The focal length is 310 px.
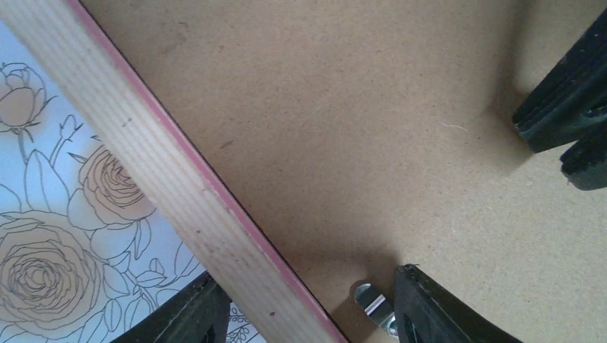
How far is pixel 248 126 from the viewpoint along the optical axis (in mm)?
90

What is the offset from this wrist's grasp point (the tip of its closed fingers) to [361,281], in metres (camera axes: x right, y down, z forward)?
(0.016, 0.000, 0.001)

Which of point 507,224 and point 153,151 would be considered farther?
point 507,224

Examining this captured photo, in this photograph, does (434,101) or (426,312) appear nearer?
(426,312)

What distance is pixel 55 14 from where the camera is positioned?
0.240ft

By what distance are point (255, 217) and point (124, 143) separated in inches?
1.56

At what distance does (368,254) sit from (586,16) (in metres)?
0.098

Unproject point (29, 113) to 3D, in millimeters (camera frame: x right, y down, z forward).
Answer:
(-85, -18, 94)

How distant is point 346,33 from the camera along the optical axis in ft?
0.293

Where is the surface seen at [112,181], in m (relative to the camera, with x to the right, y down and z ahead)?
(-0.061, 0.004, 0.098)

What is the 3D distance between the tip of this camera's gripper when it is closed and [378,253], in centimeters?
2.3

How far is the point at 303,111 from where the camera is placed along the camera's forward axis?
3.55 inches

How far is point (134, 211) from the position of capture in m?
0.099

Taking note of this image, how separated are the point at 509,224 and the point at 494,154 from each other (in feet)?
0.076

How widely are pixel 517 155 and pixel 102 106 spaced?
0.393 feet

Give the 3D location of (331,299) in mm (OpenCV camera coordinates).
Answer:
(8, 40, 96)

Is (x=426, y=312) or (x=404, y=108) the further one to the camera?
(x=404, y=108)

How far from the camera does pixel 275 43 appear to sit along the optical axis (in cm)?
8.8

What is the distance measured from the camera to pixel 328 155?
0.092 m

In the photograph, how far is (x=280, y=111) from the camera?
0.294ft

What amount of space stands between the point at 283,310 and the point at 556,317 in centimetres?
9.3

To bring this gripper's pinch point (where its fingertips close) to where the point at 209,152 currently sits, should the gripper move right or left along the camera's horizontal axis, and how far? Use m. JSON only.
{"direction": "left", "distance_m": 0.029}

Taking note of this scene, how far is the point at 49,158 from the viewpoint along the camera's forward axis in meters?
0.096

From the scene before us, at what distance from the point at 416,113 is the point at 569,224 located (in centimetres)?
6.4
